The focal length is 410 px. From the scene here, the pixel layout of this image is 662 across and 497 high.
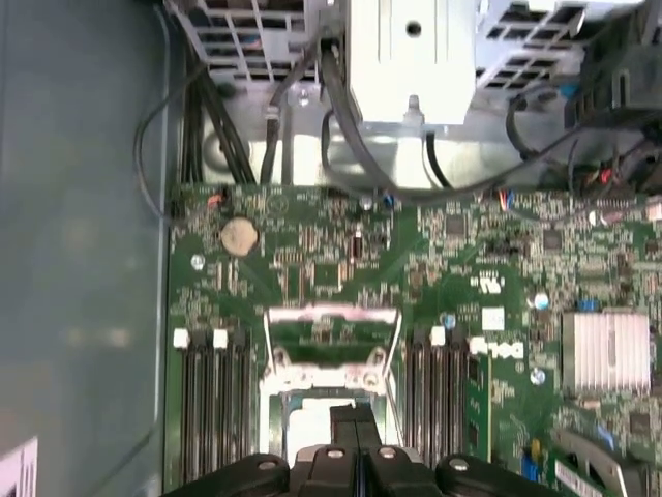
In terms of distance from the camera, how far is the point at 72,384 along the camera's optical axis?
0.469 ft

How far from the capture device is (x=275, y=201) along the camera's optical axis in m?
0.23

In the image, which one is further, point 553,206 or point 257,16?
point 553,206

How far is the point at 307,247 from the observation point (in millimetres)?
233

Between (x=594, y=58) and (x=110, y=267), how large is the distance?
0.765 ft

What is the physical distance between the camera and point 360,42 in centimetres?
15.5

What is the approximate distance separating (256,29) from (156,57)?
6.1cm

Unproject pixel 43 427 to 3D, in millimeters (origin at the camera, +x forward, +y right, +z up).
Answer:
(128, -90, -55)

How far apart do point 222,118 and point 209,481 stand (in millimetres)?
201

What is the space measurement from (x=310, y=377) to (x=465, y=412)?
88 millimetres

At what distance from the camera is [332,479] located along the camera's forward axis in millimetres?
92

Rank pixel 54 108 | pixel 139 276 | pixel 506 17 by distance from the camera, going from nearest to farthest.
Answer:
pixel 54 108, pixel 506 17, pixel 139 276

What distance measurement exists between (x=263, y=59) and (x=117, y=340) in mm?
156

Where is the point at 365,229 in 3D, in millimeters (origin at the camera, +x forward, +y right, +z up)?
(235, 21, 13)

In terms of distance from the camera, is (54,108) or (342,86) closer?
(54,108)

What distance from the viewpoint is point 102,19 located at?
15.8 cm

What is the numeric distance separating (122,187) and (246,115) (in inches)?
3.98

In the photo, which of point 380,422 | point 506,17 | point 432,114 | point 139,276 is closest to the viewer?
point 432,114

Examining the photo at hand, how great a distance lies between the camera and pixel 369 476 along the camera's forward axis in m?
0.10

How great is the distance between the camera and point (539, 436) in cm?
23.3

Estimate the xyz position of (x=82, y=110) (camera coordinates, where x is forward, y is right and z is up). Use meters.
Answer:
(0.145, -0.088, 0.051)

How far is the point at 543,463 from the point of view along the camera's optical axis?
0.708ft

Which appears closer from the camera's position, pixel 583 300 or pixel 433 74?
pixel 433 74
